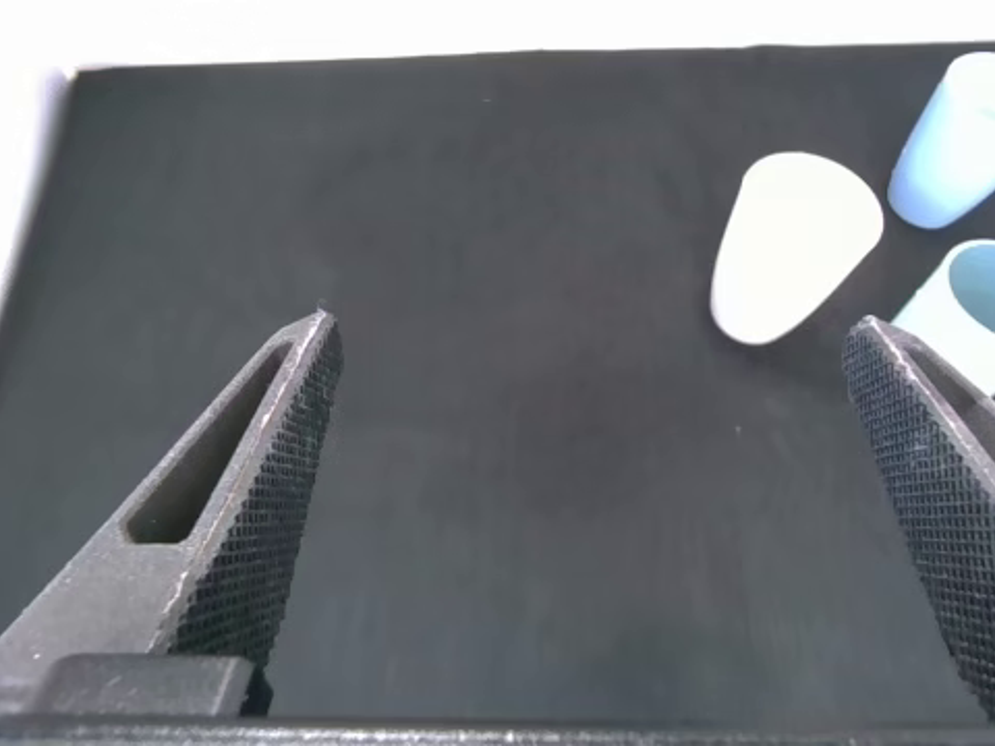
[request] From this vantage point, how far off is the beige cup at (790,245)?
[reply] The depth is 14.4 in.
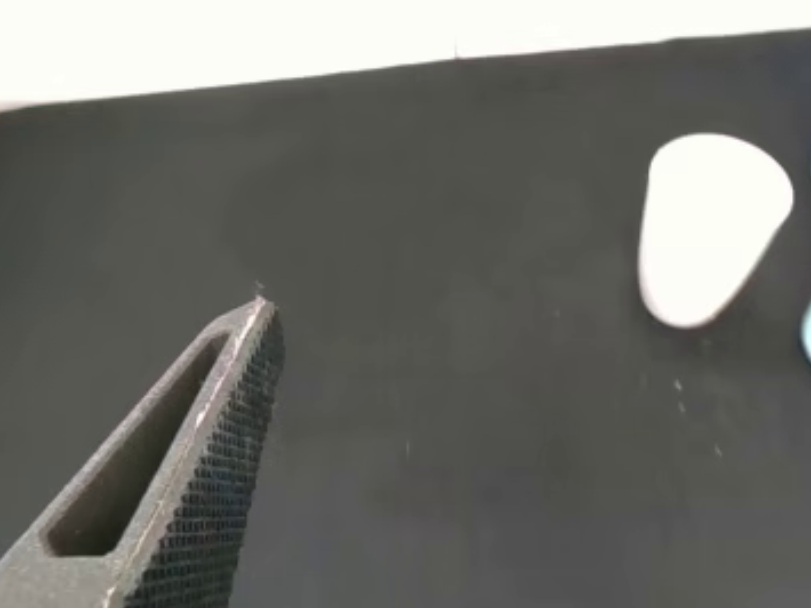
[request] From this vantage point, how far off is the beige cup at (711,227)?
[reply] The depth is 16.0 in.
